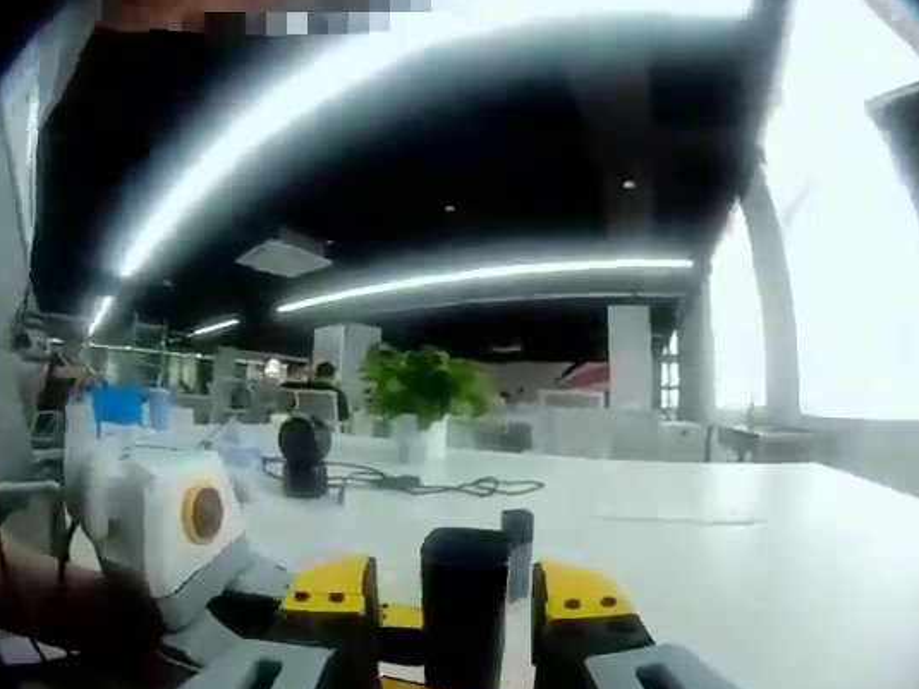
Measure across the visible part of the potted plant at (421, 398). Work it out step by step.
Actual span ≈ 29.9 cm
Edges: (370, 409), (484, 387)
Span in the image = √((484 − 370)² + (409 − 387)²) = 116 px
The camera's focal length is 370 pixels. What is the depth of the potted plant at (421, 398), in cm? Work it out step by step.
Depth = focal length × actual span ÷ span in the image = 370 × 29.9 ÷ 116 = 95.4 cm
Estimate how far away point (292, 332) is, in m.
4.78
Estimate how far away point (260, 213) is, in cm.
279.0
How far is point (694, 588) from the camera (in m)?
0.26
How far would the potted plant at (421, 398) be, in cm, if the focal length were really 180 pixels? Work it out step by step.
Depth = focal length × actual span ÷ span in the image = 180 × 29.9 ÷ 116 = 46.4 cm
